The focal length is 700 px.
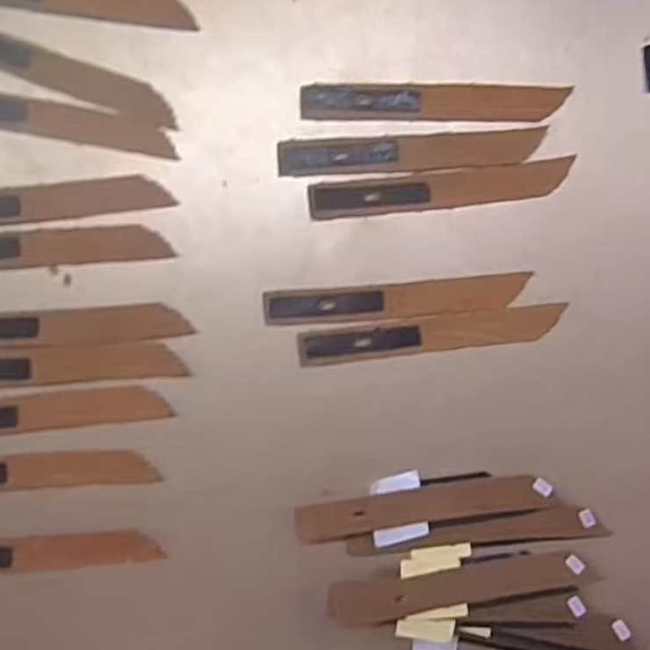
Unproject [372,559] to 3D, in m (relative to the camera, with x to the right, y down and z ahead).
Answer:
(0.024, 0.113, 0.333)

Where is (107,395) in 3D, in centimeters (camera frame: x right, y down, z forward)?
(-9.9, 3.4, 34.9)

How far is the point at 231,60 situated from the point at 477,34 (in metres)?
0.12

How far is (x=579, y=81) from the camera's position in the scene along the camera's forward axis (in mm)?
320

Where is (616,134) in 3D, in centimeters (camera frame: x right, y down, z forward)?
(14.0, -9.1, 31.8)

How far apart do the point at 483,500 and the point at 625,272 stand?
12.9 centimetres

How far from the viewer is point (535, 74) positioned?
0.32 m

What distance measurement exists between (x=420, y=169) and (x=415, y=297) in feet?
0.20

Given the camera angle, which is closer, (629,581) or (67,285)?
(629,581)

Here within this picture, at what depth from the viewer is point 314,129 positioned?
0.34 metres

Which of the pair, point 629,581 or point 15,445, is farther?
point 15,445

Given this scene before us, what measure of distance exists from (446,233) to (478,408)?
85mm

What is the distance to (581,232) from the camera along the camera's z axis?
32.0cm

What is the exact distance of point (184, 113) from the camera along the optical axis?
13.56 inches

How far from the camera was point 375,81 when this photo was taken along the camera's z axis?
333 millimetres

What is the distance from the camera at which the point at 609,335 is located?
32.0 centimetres

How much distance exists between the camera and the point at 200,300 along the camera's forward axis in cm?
34.5

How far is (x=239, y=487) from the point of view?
1.128 ft

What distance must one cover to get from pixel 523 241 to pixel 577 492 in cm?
12.4

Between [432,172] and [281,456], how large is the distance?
0.15 m

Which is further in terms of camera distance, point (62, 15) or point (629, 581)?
point (62, 15)
